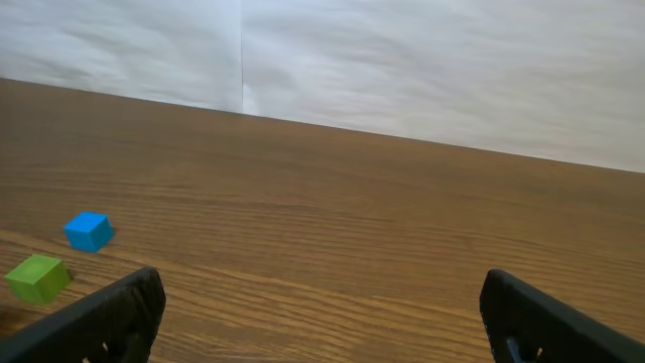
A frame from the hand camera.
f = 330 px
| grip width for the blue cube at [88, 230] | 4.2 cm |
